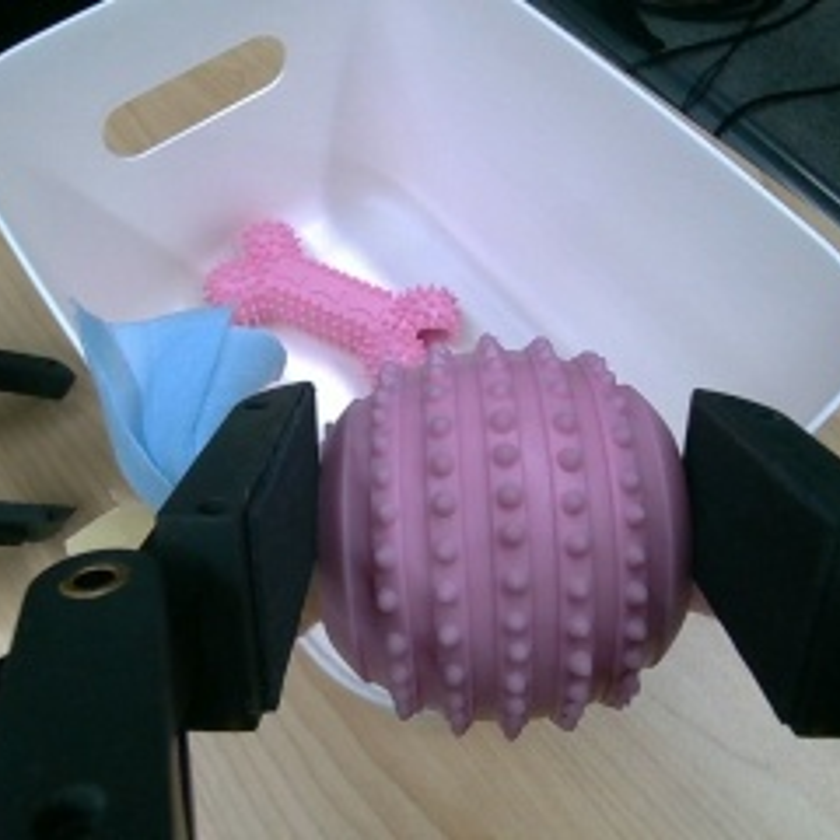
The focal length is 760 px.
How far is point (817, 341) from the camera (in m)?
0.222
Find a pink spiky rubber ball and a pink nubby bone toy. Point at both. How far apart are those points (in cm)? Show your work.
Pink spiky rubber ball: at (505, 498), depth ≈ 9.1 cm
Pink nubby bone toy: at (274, 285), depth ≈ 34.7 cm
Difference across the image ≈ 10.9 cm
Depth difference = 34.7 - 9.1 = 25.6 cm
Straight-line distance = √(difference across the image² + depth difference²) = √(10.9² + 25.6²) = 27.8 cm
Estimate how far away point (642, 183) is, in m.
0.260
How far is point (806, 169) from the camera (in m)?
1.281
